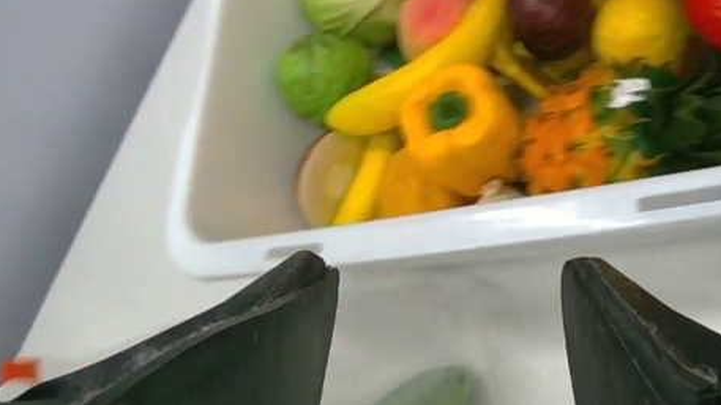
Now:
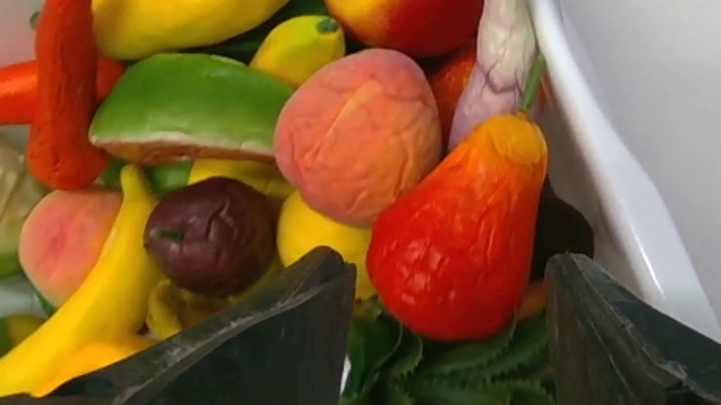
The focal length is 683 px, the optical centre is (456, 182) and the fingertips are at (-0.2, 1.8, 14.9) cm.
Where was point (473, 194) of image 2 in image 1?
out of view
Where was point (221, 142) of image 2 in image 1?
out of view
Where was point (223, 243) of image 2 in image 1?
[562, 9]
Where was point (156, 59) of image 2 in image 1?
out of view
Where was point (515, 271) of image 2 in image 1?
out of view
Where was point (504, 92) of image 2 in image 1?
out of view
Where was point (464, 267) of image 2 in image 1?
out of view
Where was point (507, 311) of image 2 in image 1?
out of view
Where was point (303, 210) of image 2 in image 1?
[622, 0]
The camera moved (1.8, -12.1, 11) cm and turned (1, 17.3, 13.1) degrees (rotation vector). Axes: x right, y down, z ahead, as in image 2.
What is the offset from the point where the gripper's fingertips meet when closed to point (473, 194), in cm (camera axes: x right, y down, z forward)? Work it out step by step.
Same point in image 1: out of view, so can't triangulate
Estimated depth ≈ 21.5 cm
Right of the camera = (x − centre x) × depth ÷ focal length = (473 − 456) × 21.5 ÷ 683 = 0.5 cm
Down from the camera = (y − centre y) × depth ÷ focal length = (194 − 182) × 21.5 ÷ 683 = 0.4 cm
Offset = (right, down, depth) − fingertips = (0.5, 0.4, 21.5) − (-0.2, 1.8, 14.9) = (0.7, -1.4, 6.6) cm
Would the fingertips close on that exact spot? no
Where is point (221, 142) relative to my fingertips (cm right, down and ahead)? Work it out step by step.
Same point in image 1: out of view, so can't triangulate
Estimated depth ≈ 27.9 cm
Right of the camera = (x − centre x) × depth ÷ focal length = (221 − 456) × 27.9 ÷ 683 = -9.6 cm
Down from the camera = (y − centre y) × depth ÷ focal length = (142 − 182) × 27.9 ÷ 683 = -1.6 cm
Offset = (right, down, depth) − fingertips = (-9.6, -1.6, 27.9) − (-0.2, 1.8, 14.9) = (-9.4, -3.4, 13.0) cm
Would the fingertips close on that exact spot? no
